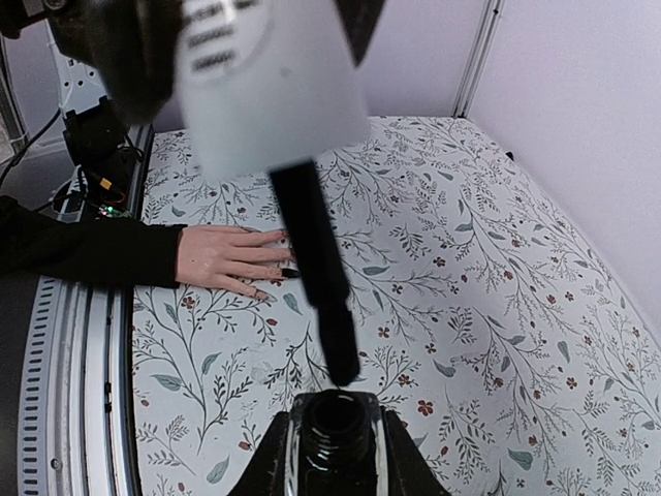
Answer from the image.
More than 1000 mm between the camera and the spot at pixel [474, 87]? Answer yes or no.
no
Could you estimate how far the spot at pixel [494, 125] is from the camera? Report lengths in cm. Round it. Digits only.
73
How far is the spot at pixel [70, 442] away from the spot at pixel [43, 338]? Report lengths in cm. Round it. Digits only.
13
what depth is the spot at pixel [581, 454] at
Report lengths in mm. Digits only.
274
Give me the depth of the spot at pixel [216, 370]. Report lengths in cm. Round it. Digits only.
31
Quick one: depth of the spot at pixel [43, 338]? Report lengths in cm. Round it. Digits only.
29
